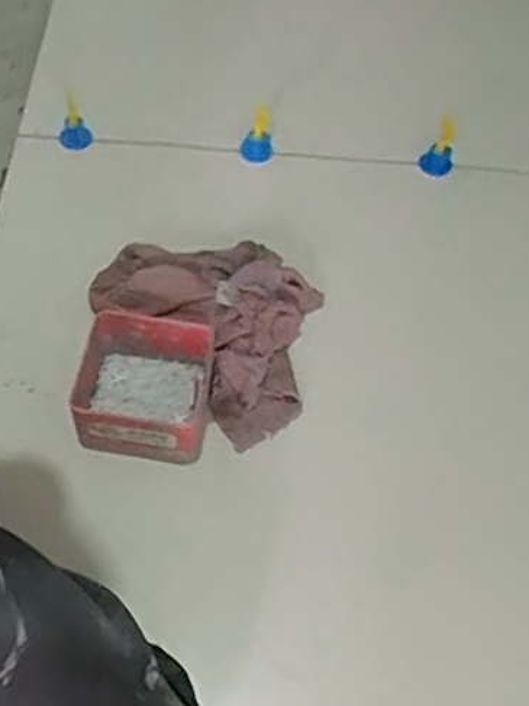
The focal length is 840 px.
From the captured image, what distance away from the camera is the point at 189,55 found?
109.2cm

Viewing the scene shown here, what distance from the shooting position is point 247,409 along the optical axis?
68.6 centimetres

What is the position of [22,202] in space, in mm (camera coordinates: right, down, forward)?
(-231, -142, 808)

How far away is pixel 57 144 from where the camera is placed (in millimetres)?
843

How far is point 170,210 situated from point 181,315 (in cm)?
16.3

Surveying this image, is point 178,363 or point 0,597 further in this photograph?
point 178,363

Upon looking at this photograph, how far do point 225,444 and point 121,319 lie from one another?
0.131 m

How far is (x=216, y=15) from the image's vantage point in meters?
1.102

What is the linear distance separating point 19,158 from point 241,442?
37.8cm

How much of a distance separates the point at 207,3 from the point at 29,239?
48.2 cm

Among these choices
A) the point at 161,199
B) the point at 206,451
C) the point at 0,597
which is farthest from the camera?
the point at 161,199

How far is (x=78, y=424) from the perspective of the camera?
62.8 cm

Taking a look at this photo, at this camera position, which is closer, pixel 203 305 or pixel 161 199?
pixel 203 305

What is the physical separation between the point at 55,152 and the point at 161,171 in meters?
0.105

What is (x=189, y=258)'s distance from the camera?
29.79 inches

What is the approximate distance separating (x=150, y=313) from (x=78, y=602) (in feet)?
0.986

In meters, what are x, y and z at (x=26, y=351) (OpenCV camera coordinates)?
(-0.202, -0.001, 0.705)

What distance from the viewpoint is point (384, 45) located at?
3.623ft

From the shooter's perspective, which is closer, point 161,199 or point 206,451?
point 206,451

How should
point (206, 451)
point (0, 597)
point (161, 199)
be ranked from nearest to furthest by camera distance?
point (0, 597), point (206, 451), point (161, 199)

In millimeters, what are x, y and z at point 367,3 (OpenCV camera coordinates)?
(121, -417, 1083)

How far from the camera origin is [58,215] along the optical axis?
2.621 ft

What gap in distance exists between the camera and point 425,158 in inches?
32.79
